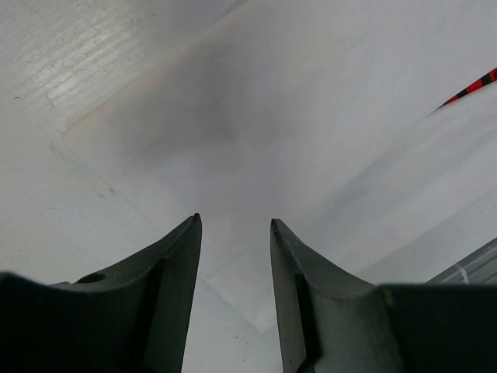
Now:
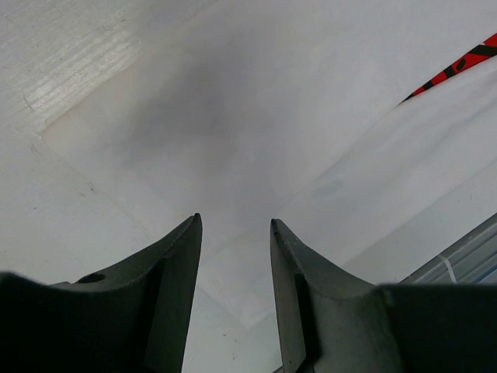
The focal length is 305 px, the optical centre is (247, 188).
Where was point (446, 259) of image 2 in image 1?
[463, 268]
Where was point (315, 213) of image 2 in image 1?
[337, 220]
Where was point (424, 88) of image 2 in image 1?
[458, 96]
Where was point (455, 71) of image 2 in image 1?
[492, 78]
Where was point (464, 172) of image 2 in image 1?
[490, 183]
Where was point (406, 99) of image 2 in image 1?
[441, 106]
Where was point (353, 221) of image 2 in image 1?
[374, 229]
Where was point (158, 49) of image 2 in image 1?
[188, 46]
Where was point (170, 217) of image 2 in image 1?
hidden
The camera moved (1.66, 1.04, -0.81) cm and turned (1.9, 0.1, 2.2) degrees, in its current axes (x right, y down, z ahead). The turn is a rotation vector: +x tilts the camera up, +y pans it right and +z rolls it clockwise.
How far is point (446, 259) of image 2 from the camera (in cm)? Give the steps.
Same point in image 1: (463, 268)
Lens distortion: small
Corrected for the turn = (463, 268) rotated by (-1.9, -0.1, -2.2) degrees = (467, 270)
Shift in x = 467 - 446 = 21 px
Pixels from centre = 467 - 247 = 220 px
Depth = (focal length * move right - pixels from centre * move ahead) / shift = (305 * 1.66 - 220 * (-0.81)) / 21 = (506.3 - (-178.2)) / 21 = 684.5 / 21 = 32.6 cm
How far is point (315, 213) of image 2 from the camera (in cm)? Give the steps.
Same point in image 1: (337, 220)
Lens distortion: small
Corrected for the turn = (337, 220) rotated by (-1.9, -0.1, -2.2) degrees = (338, 227)
Shift in x = 338 - 315 = 23 px
Pixels from centre = 338 - 247 = 91 px
Depth = (focal length * move right - pixels from centre * move ahead) / shift = (305 * 1.66 - 91 * (-0.81)) / 23 = (506.3 - (-73.71)) / 23 = 580.01 / 23 = 25.2 cm
